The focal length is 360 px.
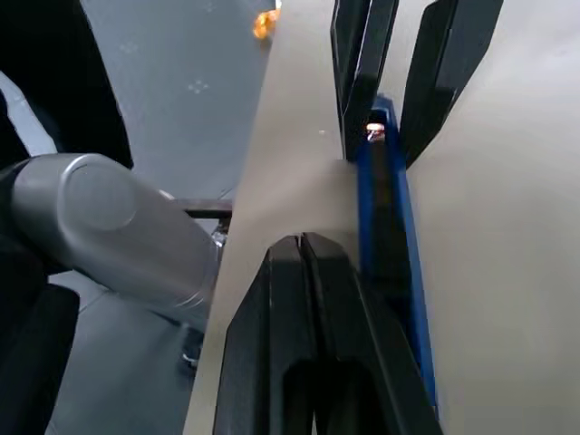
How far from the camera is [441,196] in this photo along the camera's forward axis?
0.11 meters

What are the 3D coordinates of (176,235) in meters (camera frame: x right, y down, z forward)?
(-0.103, 0.018, 0.338)

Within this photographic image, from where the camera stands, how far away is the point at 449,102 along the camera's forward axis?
88 millimetres

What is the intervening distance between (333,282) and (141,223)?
0.27 meters

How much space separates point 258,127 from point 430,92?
5.9 centimetres

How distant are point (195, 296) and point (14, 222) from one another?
17.5 centimetres

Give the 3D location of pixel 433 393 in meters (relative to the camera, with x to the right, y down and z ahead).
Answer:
(0.030, 0.036, 0.071)

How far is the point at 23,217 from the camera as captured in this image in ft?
0.85

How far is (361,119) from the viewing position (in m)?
0.09

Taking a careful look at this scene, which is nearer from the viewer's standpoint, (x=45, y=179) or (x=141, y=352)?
(x=45, y=179)

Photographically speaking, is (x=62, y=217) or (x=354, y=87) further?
(x=62, y=217)

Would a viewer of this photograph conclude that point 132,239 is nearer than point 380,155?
No

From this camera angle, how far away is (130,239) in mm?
291

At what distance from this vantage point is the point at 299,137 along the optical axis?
0.402 feet

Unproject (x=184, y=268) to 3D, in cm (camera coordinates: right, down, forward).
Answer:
(-9.8, 5.1, 35.1)

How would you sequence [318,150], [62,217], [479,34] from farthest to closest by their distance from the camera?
[62,217] > [318,150] > [479,34]

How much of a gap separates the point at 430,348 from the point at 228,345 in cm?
4.8

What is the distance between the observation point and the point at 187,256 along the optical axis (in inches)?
13.90

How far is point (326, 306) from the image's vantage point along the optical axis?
0.205 ft

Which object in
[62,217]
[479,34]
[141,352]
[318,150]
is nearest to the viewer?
[479,34]

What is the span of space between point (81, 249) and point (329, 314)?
26.0 cm

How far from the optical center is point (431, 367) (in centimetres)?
7.6

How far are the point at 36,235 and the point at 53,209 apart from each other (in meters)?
0.03
